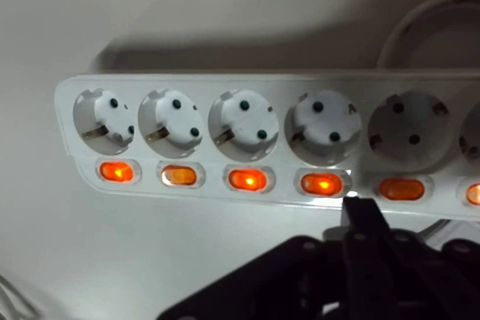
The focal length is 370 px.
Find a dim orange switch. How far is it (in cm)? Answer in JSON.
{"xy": [401, 189], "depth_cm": 18.9}
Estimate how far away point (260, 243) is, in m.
0.270
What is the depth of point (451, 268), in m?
0.102
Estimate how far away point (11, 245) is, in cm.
30.9
